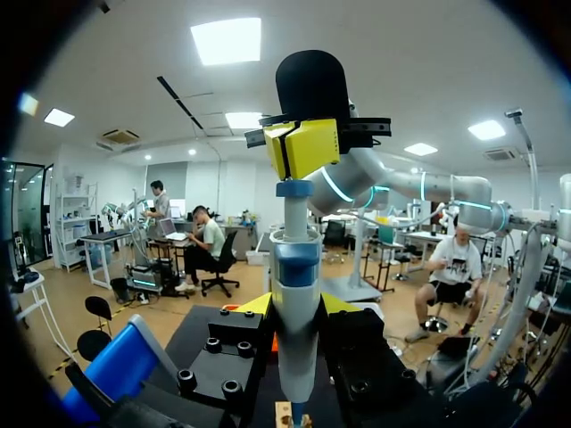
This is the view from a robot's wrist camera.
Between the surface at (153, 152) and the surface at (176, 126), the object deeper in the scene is the surface at (153, 152).
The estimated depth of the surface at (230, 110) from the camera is 2.38 m.
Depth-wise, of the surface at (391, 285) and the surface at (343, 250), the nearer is the surface at (391, 285).
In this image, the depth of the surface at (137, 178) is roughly 4.48 m.
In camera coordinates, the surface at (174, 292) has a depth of 2.03 m.
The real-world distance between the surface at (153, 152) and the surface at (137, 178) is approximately 1.95 m.
